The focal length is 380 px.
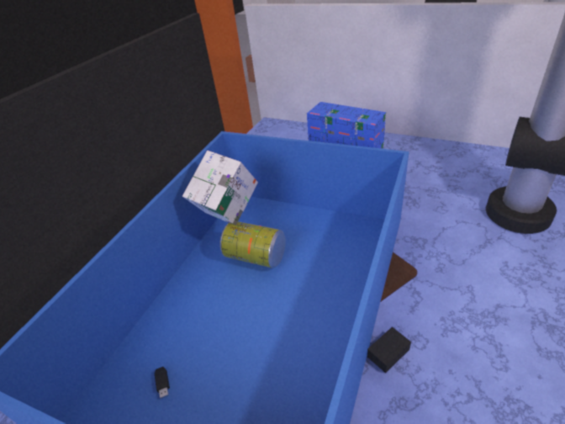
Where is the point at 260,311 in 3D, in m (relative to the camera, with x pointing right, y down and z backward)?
(-0.039, 0.174, -0.670)

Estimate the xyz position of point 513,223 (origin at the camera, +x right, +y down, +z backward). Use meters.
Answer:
(0.451, 0.022, -0.747)

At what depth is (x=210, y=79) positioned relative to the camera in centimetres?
128.0

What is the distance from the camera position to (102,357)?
2.014ft

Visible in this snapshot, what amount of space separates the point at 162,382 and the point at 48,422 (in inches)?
7.91

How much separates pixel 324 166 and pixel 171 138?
0.58m

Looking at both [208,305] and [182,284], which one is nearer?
[208,305]

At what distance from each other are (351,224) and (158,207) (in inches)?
15.55

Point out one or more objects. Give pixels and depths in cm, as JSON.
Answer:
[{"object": "can", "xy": [253, 244], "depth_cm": 70.9}, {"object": "box", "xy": [221, 188], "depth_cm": 66.9}, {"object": "block", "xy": [388, 349], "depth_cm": 57.3}, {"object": "USB stick", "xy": [161, 382], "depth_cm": 57.7}]

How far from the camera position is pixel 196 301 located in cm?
70.1

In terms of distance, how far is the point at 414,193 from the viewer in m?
0.89

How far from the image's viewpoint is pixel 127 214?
1.07m

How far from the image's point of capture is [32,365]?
1.639ft

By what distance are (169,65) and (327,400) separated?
0.96 m

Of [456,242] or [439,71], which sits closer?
[456,242]

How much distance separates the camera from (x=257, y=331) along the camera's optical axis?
0.64 m

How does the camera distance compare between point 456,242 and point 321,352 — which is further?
point 456,242

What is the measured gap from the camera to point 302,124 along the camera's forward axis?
120.9 cm
